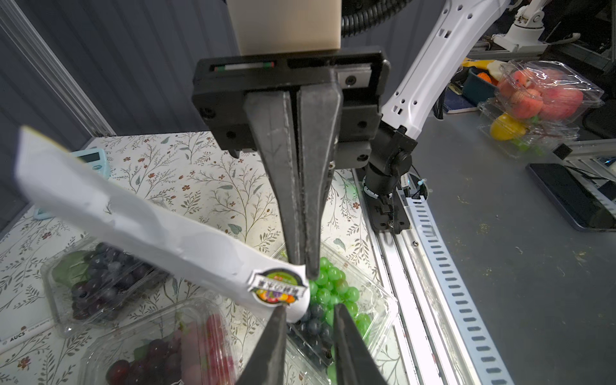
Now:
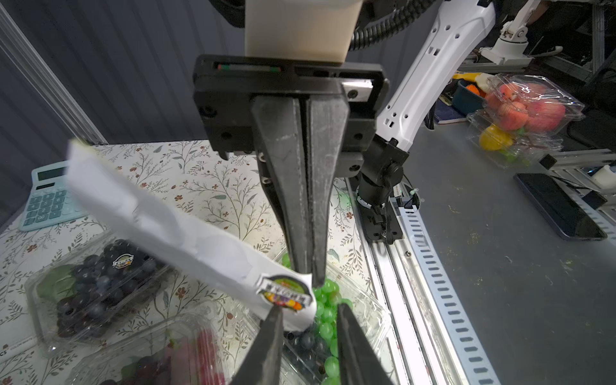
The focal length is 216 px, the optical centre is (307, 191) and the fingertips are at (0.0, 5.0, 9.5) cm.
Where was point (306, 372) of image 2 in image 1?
[313, 356]
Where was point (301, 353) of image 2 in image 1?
[307, 339]
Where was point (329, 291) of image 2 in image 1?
[335, 279]
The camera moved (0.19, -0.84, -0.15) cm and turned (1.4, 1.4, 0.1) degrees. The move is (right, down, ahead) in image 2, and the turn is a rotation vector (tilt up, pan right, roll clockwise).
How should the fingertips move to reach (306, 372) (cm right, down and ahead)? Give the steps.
In image 1: (313, 356)
Lens distortion: small
With the camera's turn undone = (313, 356) rotated by (-1.4, -1.4, -0.1) degrees = (308, 364)
Parallax in y = 364 - 372 = -8 px, too small to triangulate
Depth ≈ 24.7 cm
Right of the camera ≈ -0.2 cm
Down from the camera ≈ 19.4 cm
From the fingertips = (right, down, depth) - fingertips = (-0.2, 19.4, 24.7) - (0.0, 5.0, 9.5) = (-0.2, 14.4, 15.2) cm
Between the fingers? no
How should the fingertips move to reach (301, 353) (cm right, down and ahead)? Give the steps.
In image 1: (307, 339)
Lens distortion: small
With the camera's turn undone = (307, 339) rotated by (-1.4, -1.4, -0.1) degrees = (302, 347)
Parallax in y = 347 - 353 = -6 px, too small to triangulate
Depth ≈ 26.3 cm
Right of the camera ≈ -0.8 cm
Down from the camera ≈ 18.5 cm
From the fingertips = (right, down, depth) - fingertips = (-0.8, 18.5, 26.3) - (0.0, 5.0, 9.5) = (-0.8, 13.5, 16.8) cm
Between the fingers? no
